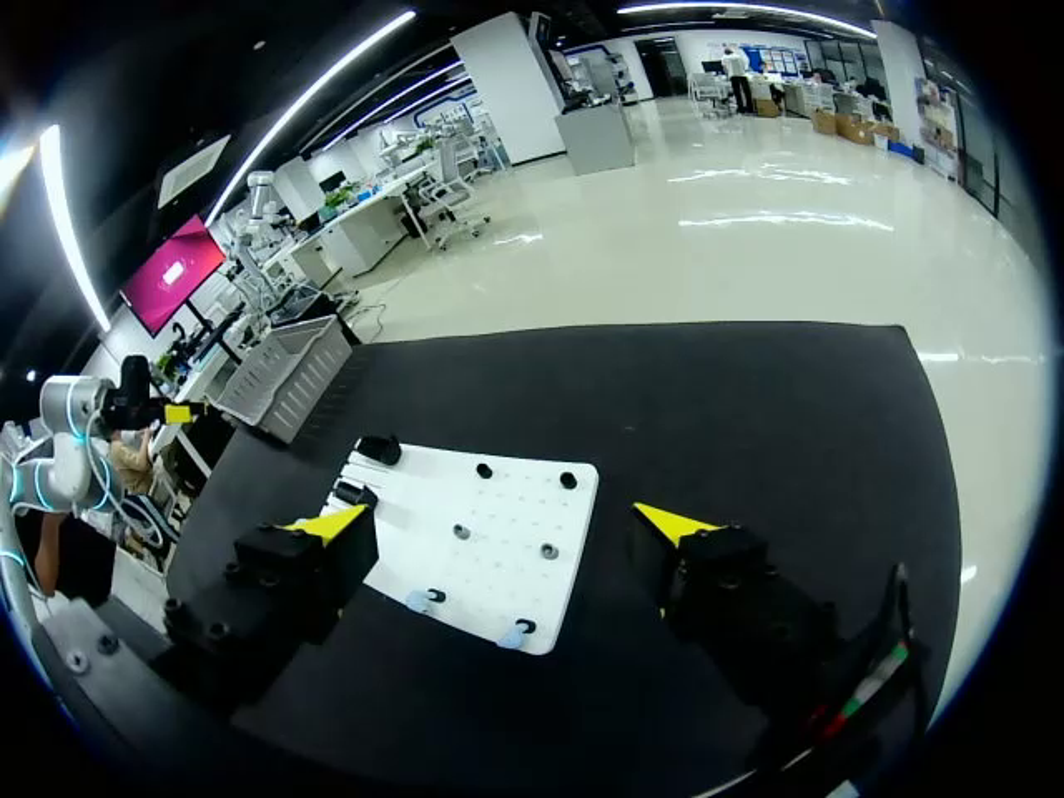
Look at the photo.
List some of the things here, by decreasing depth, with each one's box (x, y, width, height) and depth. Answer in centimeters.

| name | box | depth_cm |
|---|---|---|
| gray cabinet | [291, 239, 45, 49] | 387.1 |
| white office chair | [419, 138, 71, 113] | 313.5 |
| white desk | [259, 165, 172, 121] | 302.9 |
| gray plastic basket | [214, 316, 138, 128] | 49.2 |
| white perforated board | [341, 444, 257, 211] | 26.6 |

